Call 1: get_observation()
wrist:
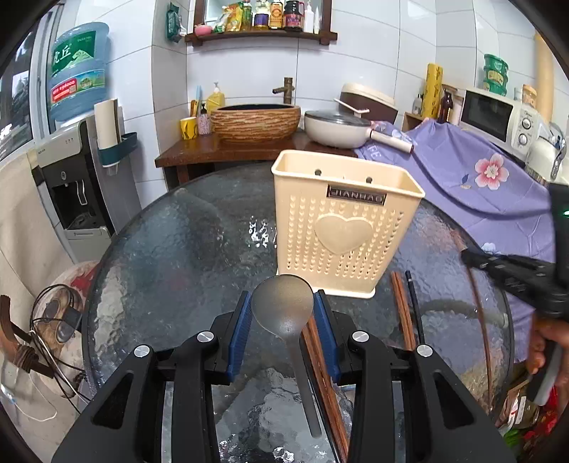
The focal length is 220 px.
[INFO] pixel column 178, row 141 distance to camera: 89 centimetres
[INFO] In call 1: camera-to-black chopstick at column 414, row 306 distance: 25 centimetres
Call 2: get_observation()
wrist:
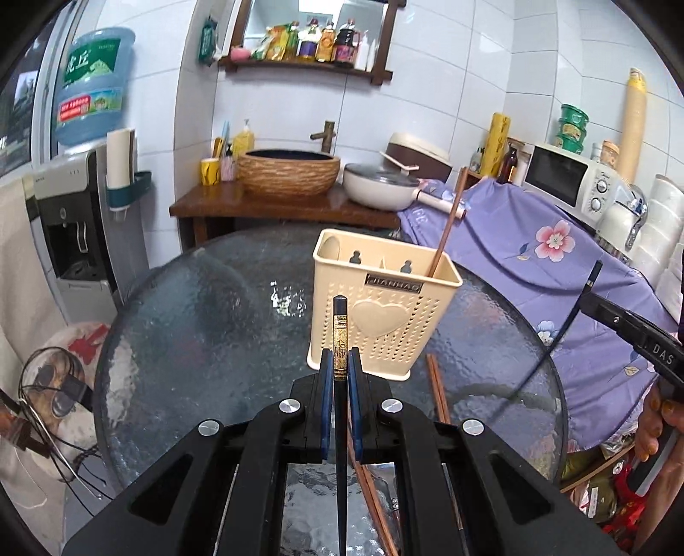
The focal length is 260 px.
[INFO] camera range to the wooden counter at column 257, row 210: 78 centimetres
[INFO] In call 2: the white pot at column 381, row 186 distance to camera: 81 centimetres
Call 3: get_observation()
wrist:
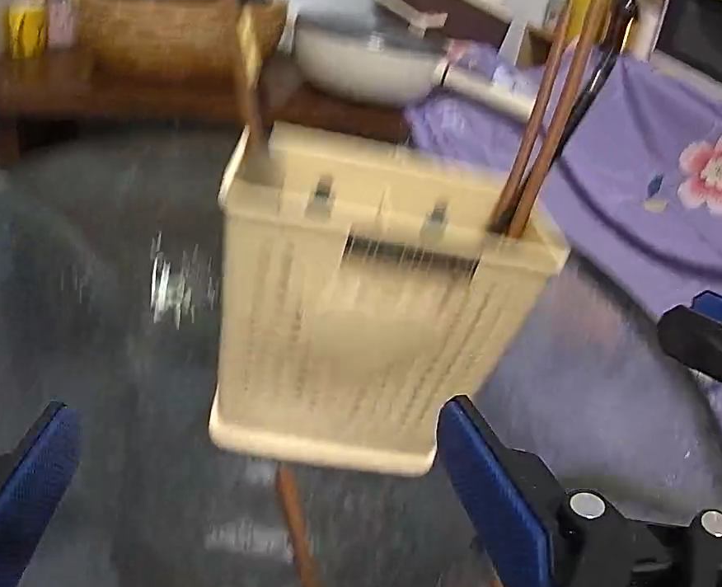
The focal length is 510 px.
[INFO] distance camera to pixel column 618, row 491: 31 centimetres
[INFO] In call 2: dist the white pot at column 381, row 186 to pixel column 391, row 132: 52 centimetres
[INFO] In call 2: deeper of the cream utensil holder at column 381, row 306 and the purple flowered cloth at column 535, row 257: the purple flowered cloth
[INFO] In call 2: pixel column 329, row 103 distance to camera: 98 centimetres
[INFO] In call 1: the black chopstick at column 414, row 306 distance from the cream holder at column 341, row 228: 17 centimetres
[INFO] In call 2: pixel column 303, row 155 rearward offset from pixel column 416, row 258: 74 centimetres
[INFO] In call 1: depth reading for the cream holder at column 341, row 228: 20 centimetres
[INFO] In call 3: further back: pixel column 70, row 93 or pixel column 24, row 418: pixel column 70, row 93
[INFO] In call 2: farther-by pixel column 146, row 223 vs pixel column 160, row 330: 46 centimetres
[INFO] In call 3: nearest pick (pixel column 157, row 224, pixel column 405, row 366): pixel column 405, row 366
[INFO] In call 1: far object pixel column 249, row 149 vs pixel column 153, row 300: pixel column 249, row 149
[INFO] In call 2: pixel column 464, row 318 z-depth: 46 centimetres
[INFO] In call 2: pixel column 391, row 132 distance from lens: 109 centimetres
